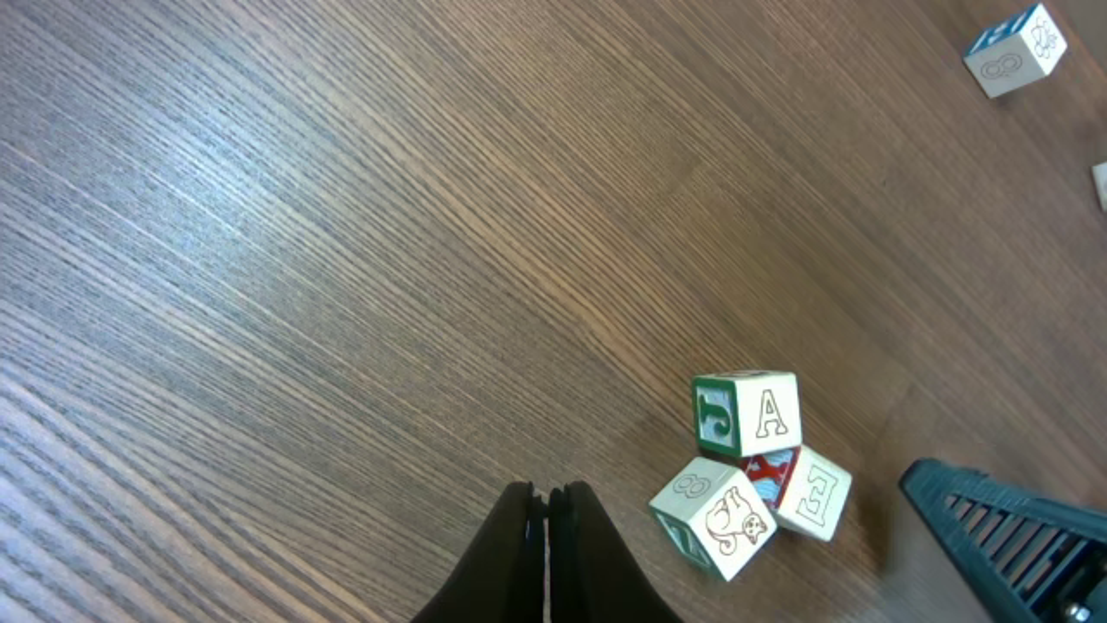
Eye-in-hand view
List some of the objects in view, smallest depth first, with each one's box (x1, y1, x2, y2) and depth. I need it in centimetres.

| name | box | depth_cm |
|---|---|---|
| white alphabet block | [649, 457, 777, 580] | 20.5 |
| white alphabet block | [692, 370, 803, 457] | 21.5 |
| white alphabet block | [740, 446, 853, 542] | 22.2 |
| white alphabet block | [963, 3, 1067, 99] | 30.3 |

